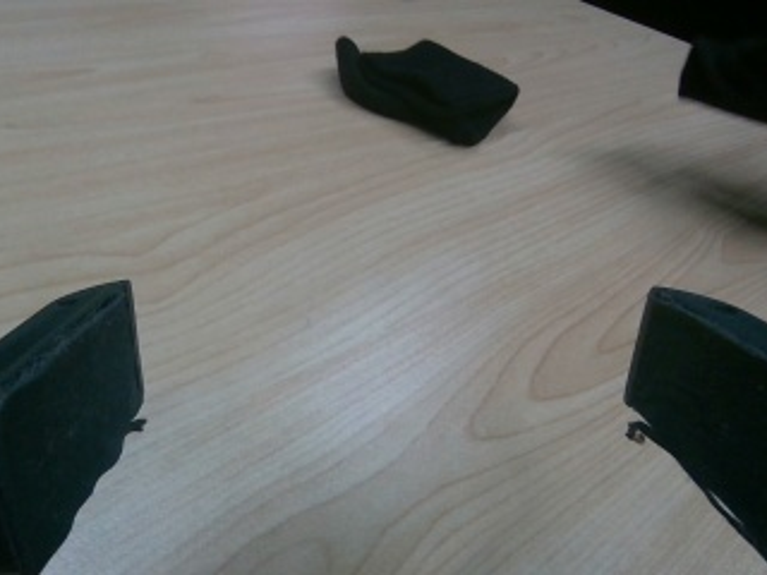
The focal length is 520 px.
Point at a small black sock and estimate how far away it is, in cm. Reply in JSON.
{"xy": [423, 87], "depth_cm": 27.8}
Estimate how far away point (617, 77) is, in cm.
42.1
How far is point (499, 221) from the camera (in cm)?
23.6
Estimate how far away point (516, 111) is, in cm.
33.5
